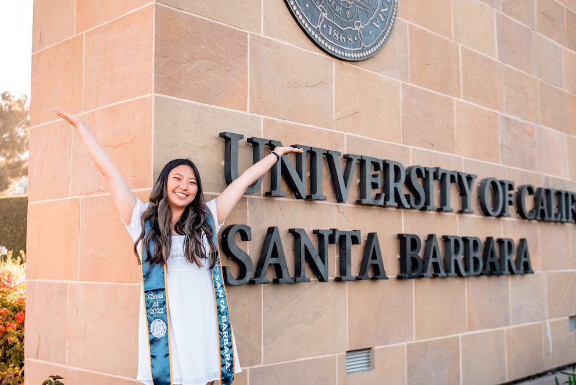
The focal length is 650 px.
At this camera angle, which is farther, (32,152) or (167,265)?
(32,152)

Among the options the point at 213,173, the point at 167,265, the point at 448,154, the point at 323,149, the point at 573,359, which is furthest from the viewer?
the point at 573,359

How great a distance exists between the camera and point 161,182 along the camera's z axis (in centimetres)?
342

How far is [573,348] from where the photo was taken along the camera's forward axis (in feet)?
24.9

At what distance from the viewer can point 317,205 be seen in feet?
15.7

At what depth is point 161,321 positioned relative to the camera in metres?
3.24

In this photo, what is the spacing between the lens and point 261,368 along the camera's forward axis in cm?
423

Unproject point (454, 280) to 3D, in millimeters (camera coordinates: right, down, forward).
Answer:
(1530, 807, 6055)

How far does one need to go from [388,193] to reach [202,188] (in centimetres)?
197

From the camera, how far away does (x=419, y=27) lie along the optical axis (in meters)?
5.98

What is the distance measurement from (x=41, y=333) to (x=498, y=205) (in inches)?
177

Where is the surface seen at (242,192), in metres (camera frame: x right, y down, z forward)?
(-0.26, 0.00, 3.65)

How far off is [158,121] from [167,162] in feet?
0.85

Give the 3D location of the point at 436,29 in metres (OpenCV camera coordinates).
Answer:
(1.38, -1.52, 6.17)

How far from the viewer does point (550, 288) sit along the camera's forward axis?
7.34 meters

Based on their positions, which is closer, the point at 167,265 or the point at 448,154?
the point at 167,265

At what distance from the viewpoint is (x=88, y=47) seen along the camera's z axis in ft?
14.2

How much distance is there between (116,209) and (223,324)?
108 centimetres

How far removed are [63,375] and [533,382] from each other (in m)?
4.72

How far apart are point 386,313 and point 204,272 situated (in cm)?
235

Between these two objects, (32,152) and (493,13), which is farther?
(493,13)

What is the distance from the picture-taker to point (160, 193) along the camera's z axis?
3415mm

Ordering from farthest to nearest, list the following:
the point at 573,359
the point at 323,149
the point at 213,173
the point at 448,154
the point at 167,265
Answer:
1. the point at 573,359
2. the point at 448,154
3. the point at 323,149
4. the point at 213,173
5. the point at 167,265
